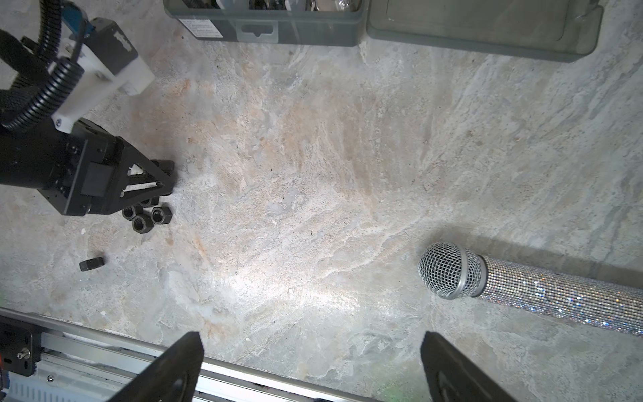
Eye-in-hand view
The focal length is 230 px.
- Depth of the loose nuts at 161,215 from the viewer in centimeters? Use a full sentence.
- Along the camera's viewing axis, the loose nuts at 161,215 are 29.1 centimeters out.
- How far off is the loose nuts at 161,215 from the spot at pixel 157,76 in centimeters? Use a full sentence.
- The Euclidean distance from the spot at pixel 157,76 to the loose nuts at 161,215 measures 16.3 centimeters.
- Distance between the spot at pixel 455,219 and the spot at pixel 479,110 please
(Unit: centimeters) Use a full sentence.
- The vector from the spot at pixel 455,219 to the spot at pixel 479,110 has a length of 10.5 centimeters.
